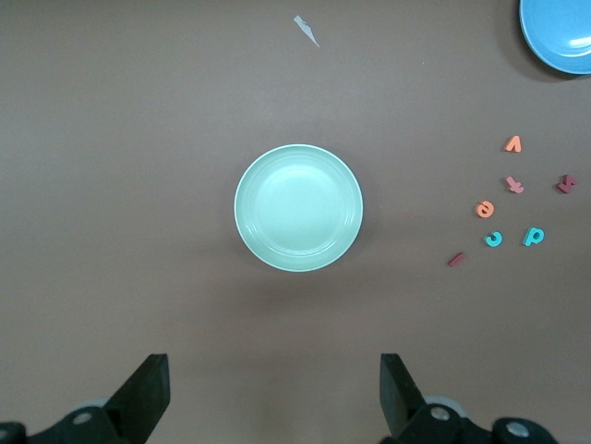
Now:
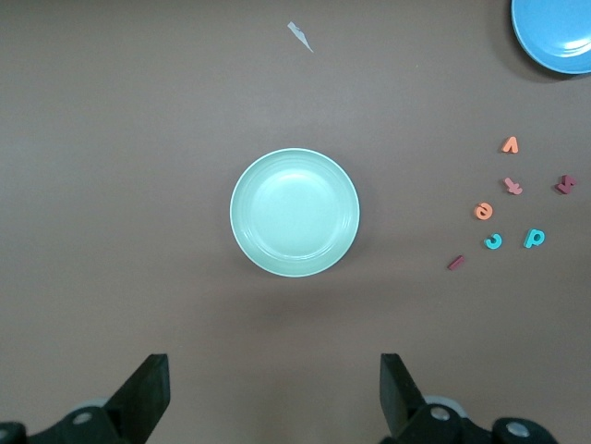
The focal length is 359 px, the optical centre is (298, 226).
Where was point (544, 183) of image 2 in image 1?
[545, 182]
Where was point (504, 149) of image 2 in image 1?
[507, 148]
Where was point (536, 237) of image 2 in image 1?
[536, 235]
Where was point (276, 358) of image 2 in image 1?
[278, 350]
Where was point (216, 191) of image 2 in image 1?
[220, 186]
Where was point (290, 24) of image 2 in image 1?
[297, 18]
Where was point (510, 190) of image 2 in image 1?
[511, 188]
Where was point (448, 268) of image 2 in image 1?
[448, 265]
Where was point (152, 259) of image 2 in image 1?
[156, 252]
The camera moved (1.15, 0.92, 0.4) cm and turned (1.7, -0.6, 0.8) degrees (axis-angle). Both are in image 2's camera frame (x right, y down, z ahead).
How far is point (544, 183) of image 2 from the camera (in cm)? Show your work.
Match in image 1: (545, 182)
Lens distortion: small
Corrected for the turn = (545, 182) rotated by (-1.7, 0.6, -0.8) degrees = (549, 189)
Parallax in y = 189 − 183 = 6 px, too small to triangulate
Estimated depth ≈ 55.9 cm
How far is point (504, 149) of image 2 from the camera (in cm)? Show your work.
Match in image 1: (507, 148)
Lens distortion: small
Corrected for the turn = (507, 148) rotated by (-1.7, 0.6, -0.8) degrees = (510, 156)
Parallax in y = 156 − 149 = 7 px, too small to triangulate
Estimated depth ≈ 54.8 cm
